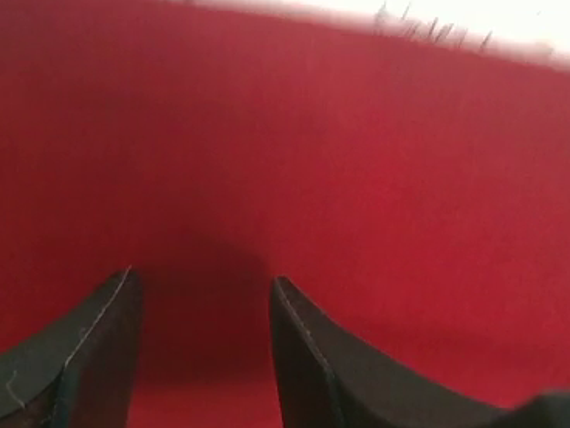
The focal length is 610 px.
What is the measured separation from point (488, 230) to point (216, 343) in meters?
0.076

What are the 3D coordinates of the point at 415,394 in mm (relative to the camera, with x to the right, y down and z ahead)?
(16, 23, 79)

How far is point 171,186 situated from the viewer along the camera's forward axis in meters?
0.144

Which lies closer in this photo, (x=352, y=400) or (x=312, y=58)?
(x=352, y=400)

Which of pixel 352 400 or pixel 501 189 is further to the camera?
pixel 501 189

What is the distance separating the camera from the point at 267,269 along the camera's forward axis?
0.155m

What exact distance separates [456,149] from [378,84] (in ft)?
0.087

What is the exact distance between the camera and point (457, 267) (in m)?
0.166

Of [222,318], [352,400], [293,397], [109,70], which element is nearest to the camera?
[352,400]

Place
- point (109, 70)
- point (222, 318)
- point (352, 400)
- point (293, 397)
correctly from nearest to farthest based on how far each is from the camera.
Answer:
point (352, 400) → point (293, 397) → point (109, 70) → point (222, 318)

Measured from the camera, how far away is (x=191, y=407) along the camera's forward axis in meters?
0.162

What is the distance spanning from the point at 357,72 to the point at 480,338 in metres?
0.082

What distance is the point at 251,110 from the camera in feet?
0.467

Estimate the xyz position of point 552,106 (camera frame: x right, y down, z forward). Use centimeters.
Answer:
(6.5, -2.6, 15.8)

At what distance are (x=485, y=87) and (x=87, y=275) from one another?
0.107 metres

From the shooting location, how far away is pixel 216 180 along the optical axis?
146 mm

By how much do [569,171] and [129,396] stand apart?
0.122m

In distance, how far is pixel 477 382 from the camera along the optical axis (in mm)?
177

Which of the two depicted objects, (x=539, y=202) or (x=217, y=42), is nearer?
(x=217, y=42)

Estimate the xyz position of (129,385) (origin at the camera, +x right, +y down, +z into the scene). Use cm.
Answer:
(-3.4, 3.8, 13.0)

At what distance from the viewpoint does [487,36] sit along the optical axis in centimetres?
14.9

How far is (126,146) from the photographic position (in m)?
0.138
